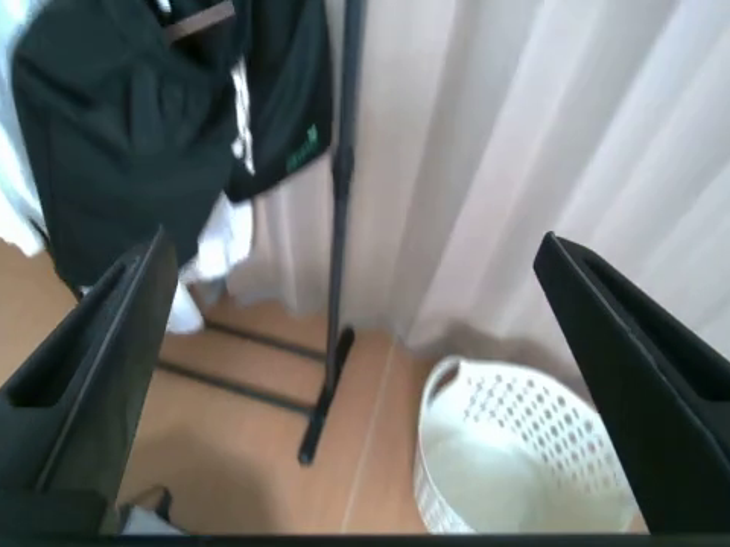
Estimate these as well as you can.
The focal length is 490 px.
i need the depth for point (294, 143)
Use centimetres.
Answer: Approx. 85 cm
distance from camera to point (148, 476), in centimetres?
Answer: Approx. 117 cm
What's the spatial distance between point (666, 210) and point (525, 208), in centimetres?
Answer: Approx. 24 cm
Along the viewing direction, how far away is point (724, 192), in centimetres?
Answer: Approx. 87 cm
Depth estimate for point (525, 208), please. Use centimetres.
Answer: Approx. 99 cm
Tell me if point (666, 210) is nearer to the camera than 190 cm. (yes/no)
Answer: Yes
